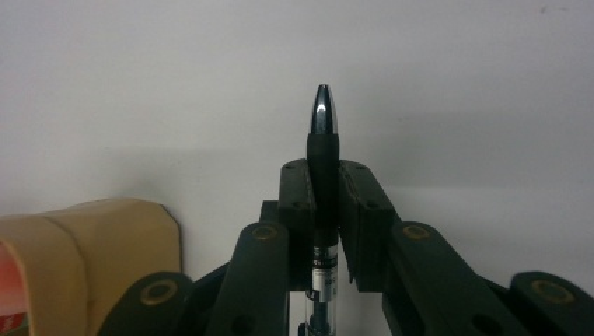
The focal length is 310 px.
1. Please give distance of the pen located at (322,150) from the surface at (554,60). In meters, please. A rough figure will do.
~0.09 meters
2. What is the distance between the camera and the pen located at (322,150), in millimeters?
~94 millimeters
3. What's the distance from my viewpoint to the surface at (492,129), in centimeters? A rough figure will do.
~11 centimeters
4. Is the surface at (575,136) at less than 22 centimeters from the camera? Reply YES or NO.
YES
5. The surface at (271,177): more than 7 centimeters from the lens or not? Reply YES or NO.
YES
